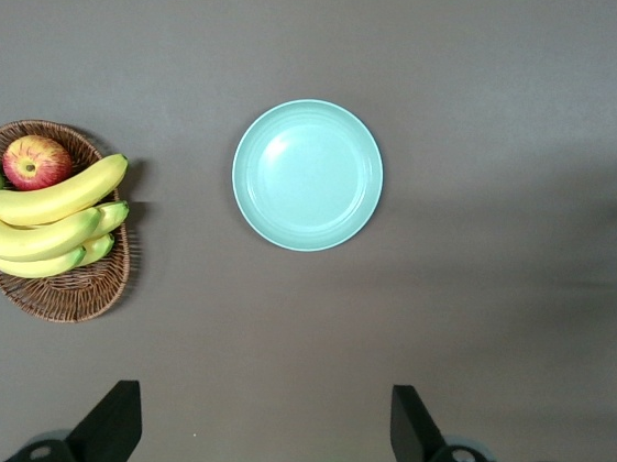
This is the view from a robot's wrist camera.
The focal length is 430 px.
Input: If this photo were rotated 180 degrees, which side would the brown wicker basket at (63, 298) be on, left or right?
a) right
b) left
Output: a)
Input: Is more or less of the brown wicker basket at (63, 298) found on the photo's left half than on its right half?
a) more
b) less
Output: a)
